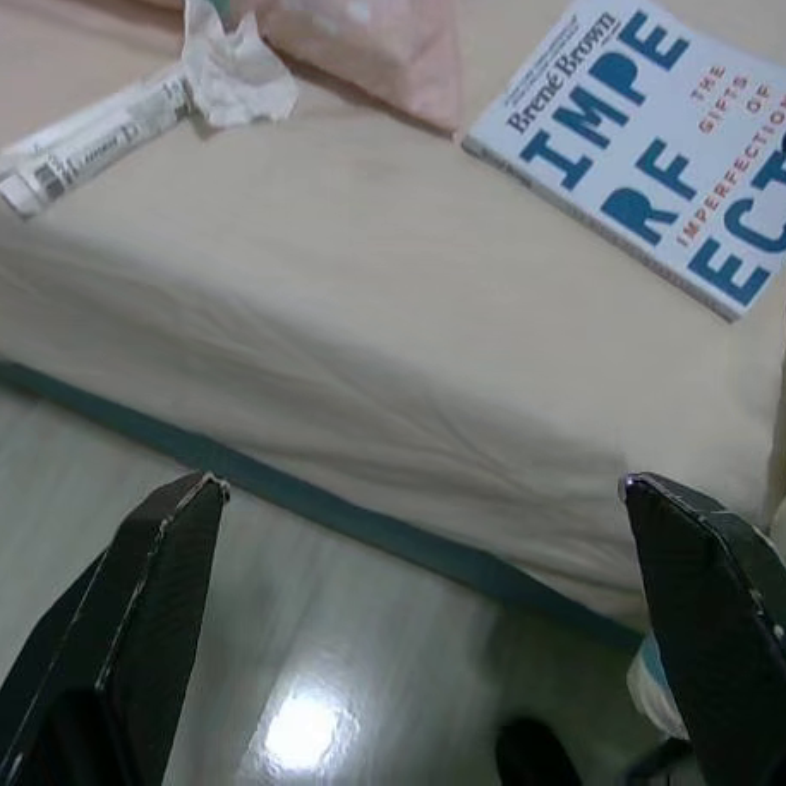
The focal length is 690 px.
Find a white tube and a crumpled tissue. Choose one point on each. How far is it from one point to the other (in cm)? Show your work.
White tube: pixel (90, 129), depth ≈ 40.2 cm
Crumpled tissue: pixel (234, 74), depth ≈ 42.7 cm
Difference in the image plane ≈ 9.0 cm
Depth difference = 42.7 - 40.2 = 2.5 cm
Straight-line distance = √(difference in the image plane² + depth difference²) = √(9.0² + 2.5²) = 9.3 cm
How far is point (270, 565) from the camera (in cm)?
75.5
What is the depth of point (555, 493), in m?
0.402
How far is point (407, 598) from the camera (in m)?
0.757
